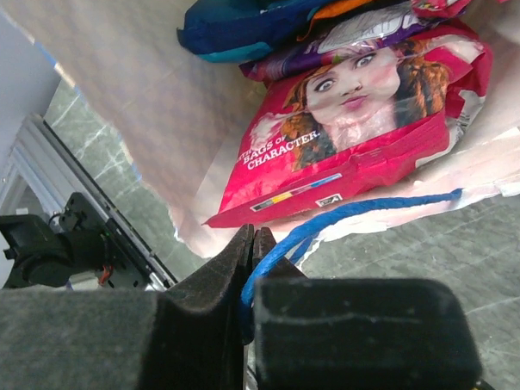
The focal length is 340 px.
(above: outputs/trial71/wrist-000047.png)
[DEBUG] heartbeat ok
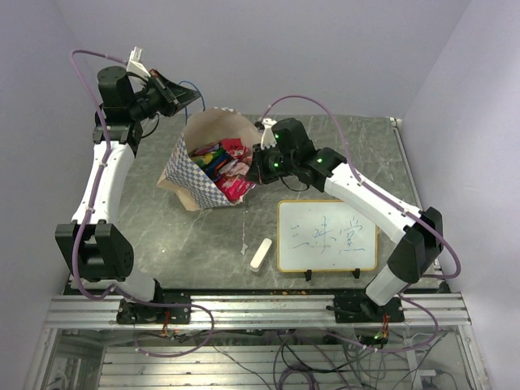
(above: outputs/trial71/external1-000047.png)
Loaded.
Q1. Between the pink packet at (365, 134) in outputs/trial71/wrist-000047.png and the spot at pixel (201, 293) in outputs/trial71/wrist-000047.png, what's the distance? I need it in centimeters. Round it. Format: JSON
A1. {"estimate_cm": 13}

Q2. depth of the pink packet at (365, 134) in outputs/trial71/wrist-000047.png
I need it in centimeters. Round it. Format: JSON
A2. {"estimate_cm": 17}

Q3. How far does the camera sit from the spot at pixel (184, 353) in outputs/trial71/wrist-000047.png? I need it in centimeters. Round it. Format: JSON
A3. {"estimate_cm": 4}

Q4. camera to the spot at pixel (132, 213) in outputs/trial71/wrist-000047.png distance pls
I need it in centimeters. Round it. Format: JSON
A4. {"estimate_cm": 50}

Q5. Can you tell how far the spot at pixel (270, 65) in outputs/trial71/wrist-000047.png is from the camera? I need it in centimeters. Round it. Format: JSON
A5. {"estimate_cm": 25}

